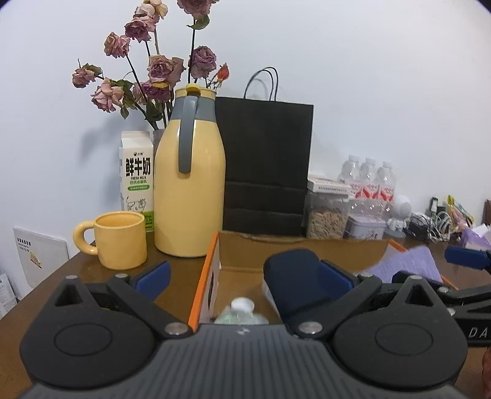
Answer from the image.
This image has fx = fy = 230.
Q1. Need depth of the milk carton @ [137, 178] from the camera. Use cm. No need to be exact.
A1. Approximately 46 cm.

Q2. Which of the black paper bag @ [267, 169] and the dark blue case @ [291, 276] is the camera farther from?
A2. The black paper bag.

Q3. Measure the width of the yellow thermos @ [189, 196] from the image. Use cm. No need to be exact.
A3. 13 cm, roughly.

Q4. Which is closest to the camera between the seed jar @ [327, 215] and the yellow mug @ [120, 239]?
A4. The yellow mug, I think.

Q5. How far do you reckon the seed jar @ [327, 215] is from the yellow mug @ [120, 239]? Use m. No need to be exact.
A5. Estimated: 0.44 m.

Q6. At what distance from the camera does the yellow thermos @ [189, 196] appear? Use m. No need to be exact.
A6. Looks like 0.38 m.

